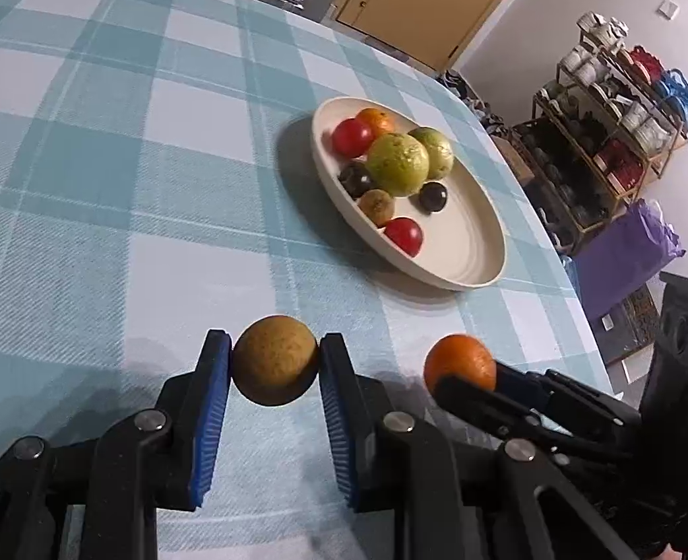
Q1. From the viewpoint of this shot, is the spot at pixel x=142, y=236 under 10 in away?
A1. yes

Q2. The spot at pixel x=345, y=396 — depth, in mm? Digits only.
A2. 99

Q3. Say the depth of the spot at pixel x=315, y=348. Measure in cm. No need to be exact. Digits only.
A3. 13

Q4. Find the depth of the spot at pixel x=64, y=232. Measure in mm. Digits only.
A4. 158

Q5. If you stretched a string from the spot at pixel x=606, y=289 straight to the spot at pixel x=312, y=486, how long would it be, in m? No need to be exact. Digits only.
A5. 1.62

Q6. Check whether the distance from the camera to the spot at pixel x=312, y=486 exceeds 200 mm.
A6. no

